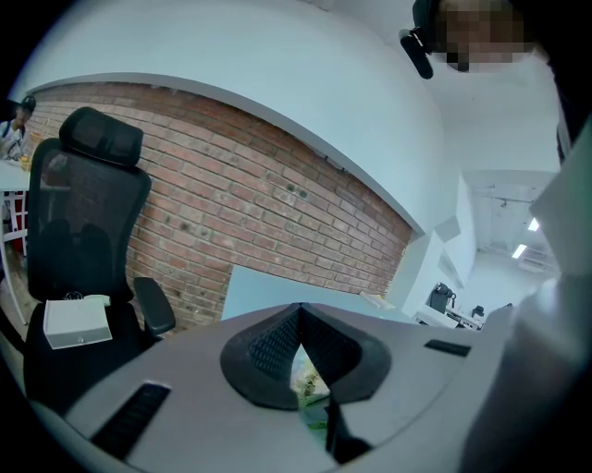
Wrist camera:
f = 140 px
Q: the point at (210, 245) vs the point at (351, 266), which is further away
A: The point at (351, 266)
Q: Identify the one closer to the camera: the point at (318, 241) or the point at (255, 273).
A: The point at (255, 273)
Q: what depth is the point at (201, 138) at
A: 47.8 centimeters
